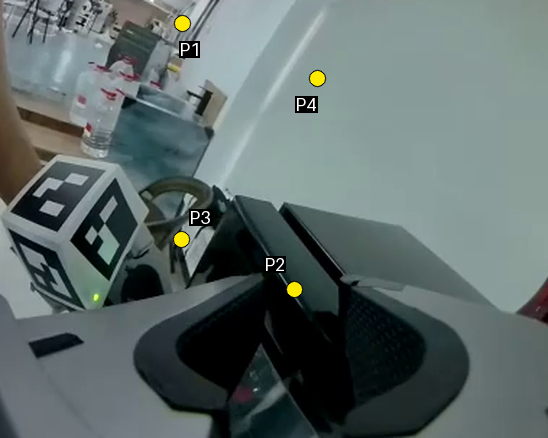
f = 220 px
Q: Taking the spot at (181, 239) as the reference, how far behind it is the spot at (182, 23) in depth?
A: 100 inches
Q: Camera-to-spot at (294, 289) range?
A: 5 inches
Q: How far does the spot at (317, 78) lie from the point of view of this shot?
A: 35 inches
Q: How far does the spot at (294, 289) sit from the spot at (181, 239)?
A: 52 inches
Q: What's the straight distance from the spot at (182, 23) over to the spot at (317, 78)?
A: 217 inches
